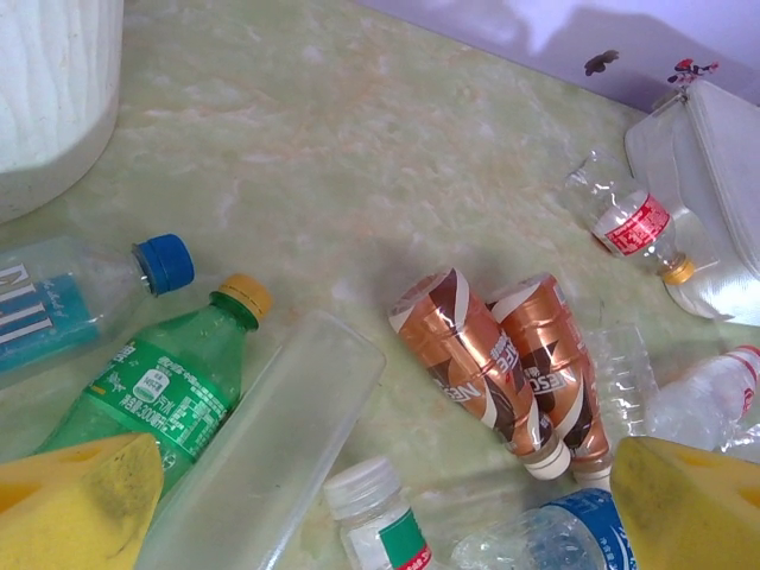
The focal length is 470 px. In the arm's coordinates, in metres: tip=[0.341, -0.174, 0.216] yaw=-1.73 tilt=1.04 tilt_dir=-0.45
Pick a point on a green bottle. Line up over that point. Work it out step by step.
Green bottle: at (170, 386)
Spot straight below the gripper: (246, 473)
Error right in the picture ≈ -0.040 m
Error up in the picture ≈ 0.033 m
Picture right, in the arm's axes = (cos(yaw), sin(yaw)) = (cos(-1.73), sin(-1.73)) = (-0.159, -0.987)
Picture up, in the arm's axes = (-sin(yaw), cos(yaw)) = (0.987, -0.159)
Move = error right * picture right + error up * picture up = -0.040 * (-0.159, -0.987) + 0.033 * (0.987, -0.159) = (0.039, 0.034) m
Goal = tip + move = (0.341, -0.174) + (0.039, 0.034) = (0.380, -0.140) m
Length of the move = sqrt(0.039^2 + 0.034^2) = 0.052 m
Already lined up (within 0.02 m)? 0.052 >= 0.02, so no
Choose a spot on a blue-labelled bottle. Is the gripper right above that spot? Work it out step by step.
Blue-labelled bottle: at (69, 290)
Spot straight below the gripper: (246, 473)
Error right in the picture ≈ -0.091 m
Error up in the picture ≈ 0.076 m
Picture right, in the arm's axes = (cos(yaw), sin(yaw)) = (cos(-1.73), sin(-1.73)) = (-0.159, -0.987)
Picture up, in the arm's axes = (-sin(yaw), cos(yaw)) = (0.987, -0.159)
Move = error right * picture right + error up * picture up = -0.091 * (-0.159, -0.987) + 0.076 * (0.987, -0.159) = (0.089, 0.078) m
Goal = tip + move = (0.341, -0.174) + (0.089, 0.078) = (0.430, -0.096) m
Length of the move = sqrt(0.089^2 + 0.078^2) = 0.118 m
Lined up (within 0.02 m)? 0.118 >= 0.02, so no
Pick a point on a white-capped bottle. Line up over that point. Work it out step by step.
White-capped bottle: at (695, 412)
Spot straight below the gripper: (246, 473)
Error right in the picture ≈ 0.350 m
Error up in the picture ≈ 0.061 m
Picture right, in the arm's axes = (cos(yaw), sin(yaw)) = (cos(-1.73), sin(-1.73)) = (-0.159, -0.987)
Picture up, in the arm's axes = (-sin(yaw), cos(yaw)) = (0.987, -0.159)
Move = error right * picture right + error up * picture up = 0.350 * (-0.159, -0.987) + 0.061 * (0.987, -0.159) = (0.005, -0.355) m
Goal = tip + move = (0.341, -0.174) + (0.005, -0.355) = (0.346, -0.529) m
Length of the move = sqrt(0.005^2 + (-0.355)^2) = 0.355 m
Already lined up (within 0.02 m)? 0.355 >= 0.02, so no
